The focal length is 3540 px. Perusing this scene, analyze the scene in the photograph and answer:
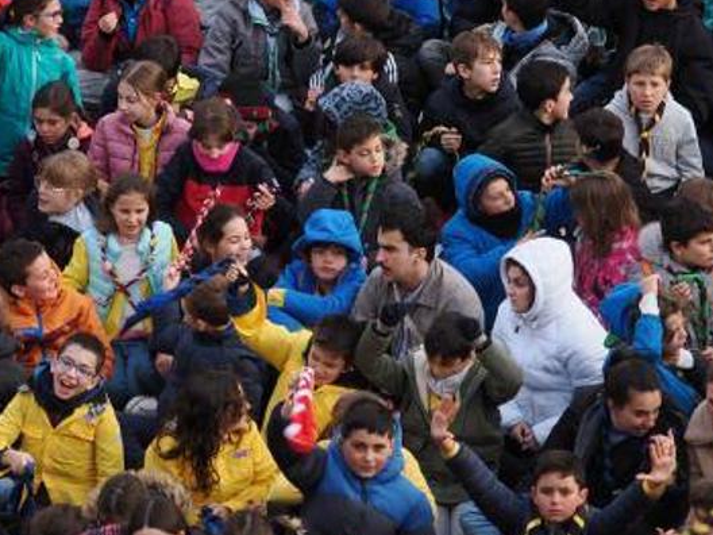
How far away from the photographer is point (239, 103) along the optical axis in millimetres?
16364

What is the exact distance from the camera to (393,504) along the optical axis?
13.1 meters

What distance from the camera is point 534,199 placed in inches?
606

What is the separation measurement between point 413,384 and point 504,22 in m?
3.15

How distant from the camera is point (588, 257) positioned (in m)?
15.0

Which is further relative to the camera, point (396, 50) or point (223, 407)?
point (396, 50)

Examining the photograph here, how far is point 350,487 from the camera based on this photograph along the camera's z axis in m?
13.1

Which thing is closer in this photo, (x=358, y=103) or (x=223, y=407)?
(x=223, y=407)

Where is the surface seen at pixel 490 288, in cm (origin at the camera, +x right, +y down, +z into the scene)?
(58, 9, 1519)

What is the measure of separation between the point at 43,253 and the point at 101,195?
1107mm

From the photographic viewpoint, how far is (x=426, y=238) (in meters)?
14.6

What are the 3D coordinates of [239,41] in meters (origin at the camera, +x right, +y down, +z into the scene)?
(-0.56, -1.08, 17.00)

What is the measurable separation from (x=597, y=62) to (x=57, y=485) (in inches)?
172

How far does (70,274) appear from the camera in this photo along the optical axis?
15.2 metres

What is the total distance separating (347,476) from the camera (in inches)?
518

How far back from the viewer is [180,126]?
16.0 m

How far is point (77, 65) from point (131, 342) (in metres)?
2.79

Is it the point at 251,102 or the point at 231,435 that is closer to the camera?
the point at 231,435

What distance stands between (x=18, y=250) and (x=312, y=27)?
287 centimetres

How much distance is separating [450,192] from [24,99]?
209 cm

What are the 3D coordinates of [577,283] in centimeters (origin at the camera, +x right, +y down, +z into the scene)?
(93, 7, 1496)
